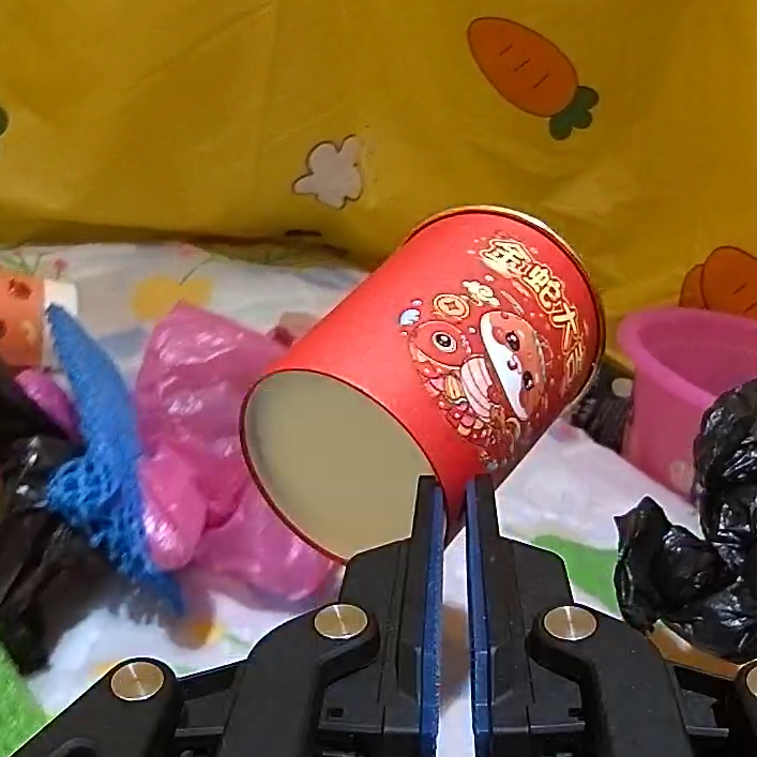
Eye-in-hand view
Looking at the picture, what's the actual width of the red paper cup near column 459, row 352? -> 52 millimetres
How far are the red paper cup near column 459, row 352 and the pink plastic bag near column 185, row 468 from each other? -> 124 millimetres
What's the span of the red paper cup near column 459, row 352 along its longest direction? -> 99 millimetres
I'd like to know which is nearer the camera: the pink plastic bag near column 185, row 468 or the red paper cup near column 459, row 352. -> the red paper cup
